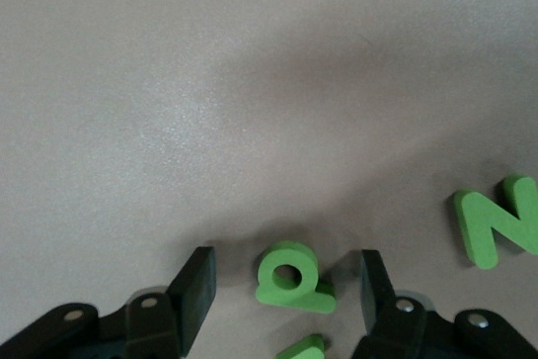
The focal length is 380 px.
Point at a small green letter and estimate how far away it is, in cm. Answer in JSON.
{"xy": [309, 294], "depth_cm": 15.0}
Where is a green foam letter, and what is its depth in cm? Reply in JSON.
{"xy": [480, 215], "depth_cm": 14.6}
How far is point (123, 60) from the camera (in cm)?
15.1
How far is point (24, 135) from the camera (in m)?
0.15
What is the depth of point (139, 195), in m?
0.16
